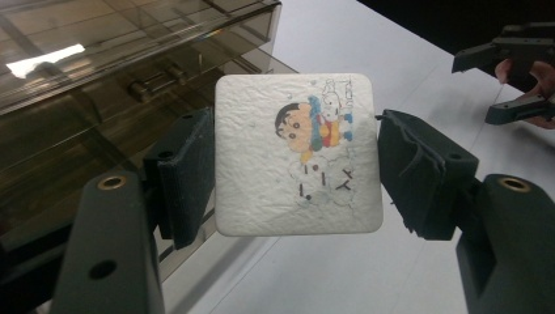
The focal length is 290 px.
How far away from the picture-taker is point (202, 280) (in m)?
0.18

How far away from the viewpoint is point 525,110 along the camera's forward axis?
25.5cm

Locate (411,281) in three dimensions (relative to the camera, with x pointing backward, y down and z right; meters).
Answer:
(-0.217, 0.096, 0.103)

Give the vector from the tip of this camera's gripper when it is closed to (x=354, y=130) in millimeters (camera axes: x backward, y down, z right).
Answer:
(-2, -6, 25)

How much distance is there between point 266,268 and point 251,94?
0.442 ft

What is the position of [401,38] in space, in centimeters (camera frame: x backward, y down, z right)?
(-46.1, -19.4, 20.2)

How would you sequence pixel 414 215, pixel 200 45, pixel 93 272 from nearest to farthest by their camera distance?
pixel 93 272
pixel 414 215
pixel 200 45

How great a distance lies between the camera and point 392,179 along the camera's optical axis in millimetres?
99

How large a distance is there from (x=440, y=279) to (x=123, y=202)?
0.24m

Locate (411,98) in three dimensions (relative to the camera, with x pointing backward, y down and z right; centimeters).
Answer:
(-36.6, -7.6, 17.3)

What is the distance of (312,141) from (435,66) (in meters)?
0.41

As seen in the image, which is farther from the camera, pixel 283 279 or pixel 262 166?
pixel 283 279

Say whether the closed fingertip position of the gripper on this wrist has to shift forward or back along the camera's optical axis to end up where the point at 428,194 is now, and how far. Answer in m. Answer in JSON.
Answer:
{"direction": "back", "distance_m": 0.028}

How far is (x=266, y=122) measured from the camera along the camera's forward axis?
109 mm

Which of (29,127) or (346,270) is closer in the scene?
(29,127)

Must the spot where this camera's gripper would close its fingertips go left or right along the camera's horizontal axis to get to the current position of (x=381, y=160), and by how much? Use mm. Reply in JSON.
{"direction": "right", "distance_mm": 34}

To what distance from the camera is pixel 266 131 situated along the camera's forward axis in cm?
10.9

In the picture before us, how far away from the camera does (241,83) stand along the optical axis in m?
0.11

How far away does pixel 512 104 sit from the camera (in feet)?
0.84

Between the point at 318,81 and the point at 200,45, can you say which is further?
the point at 200,45

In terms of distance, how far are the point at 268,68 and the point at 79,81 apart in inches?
5.86

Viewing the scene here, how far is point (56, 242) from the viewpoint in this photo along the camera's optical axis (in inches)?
2.71

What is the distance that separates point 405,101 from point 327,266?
0.807ft

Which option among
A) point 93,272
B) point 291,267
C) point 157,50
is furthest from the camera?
point 291,267

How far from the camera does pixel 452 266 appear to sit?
0.23 m

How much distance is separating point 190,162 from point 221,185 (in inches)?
0.91

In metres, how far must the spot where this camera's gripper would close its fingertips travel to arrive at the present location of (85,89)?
0.11
